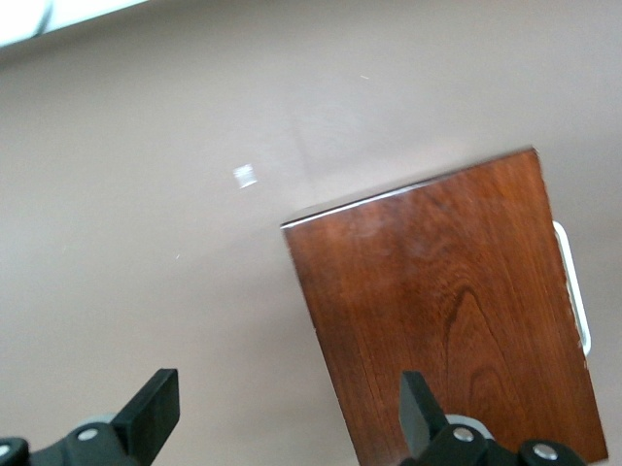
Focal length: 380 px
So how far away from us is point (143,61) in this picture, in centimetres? Depth: 55.0 centimetres.
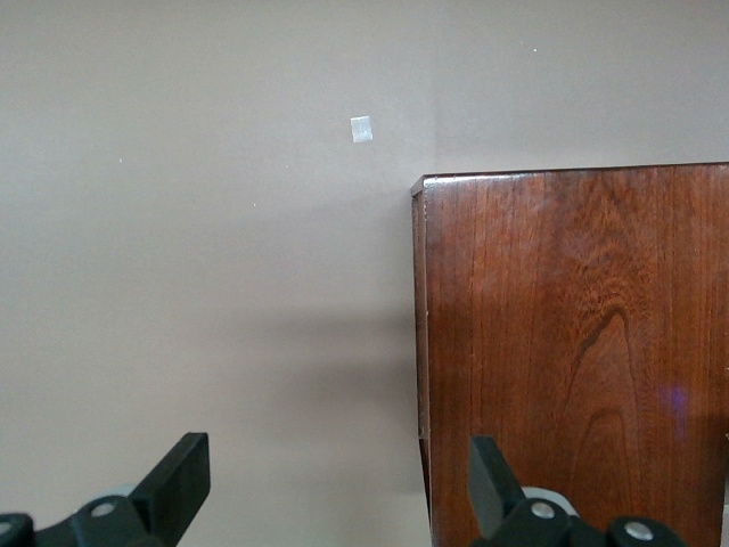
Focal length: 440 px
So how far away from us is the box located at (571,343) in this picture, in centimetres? Depth: 36.5 centimetres.
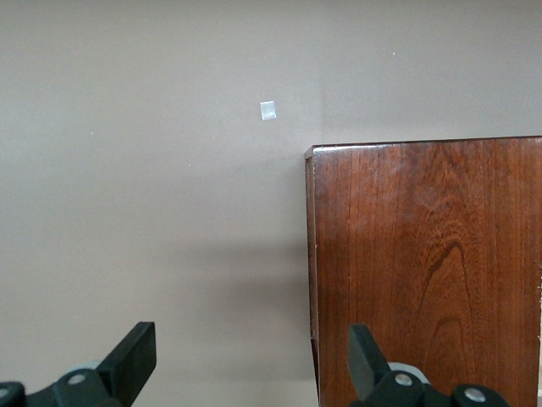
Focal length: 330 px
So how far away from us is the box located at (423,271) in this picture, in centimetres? Depth: 36.9 centimetres.
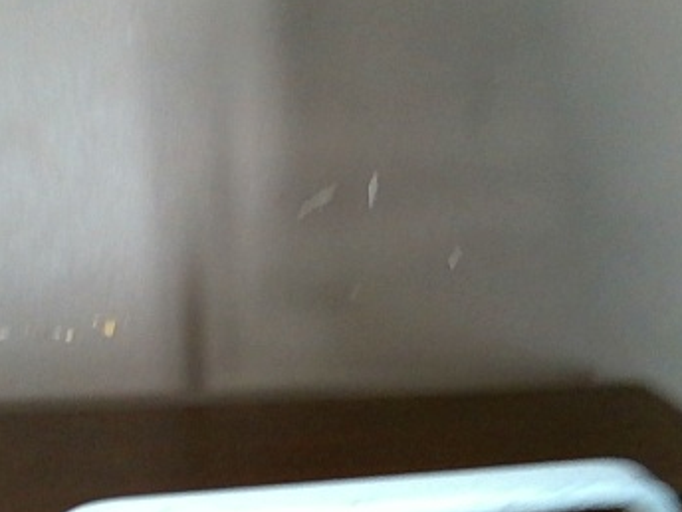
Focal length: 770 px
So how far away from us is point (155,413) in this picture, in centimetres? Depth: 31.5 centimetres.
